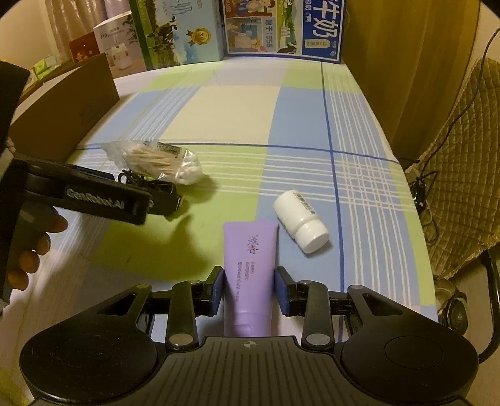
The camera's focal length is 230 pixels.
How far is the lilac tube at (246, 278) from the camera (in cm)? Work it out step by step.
Real span ≈ 2.7 cm
Endpoints: (226, 278), (272, 278)
Apparent span = 272 - 226 = 46 px
Distance from the camera = focal length × real span / apparent span = 230 × 2.7 / 46 = 13.5 cm
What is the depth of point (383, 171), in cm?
23.1
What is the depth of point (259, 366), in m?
0.048
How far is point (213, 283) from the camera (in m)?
0.110
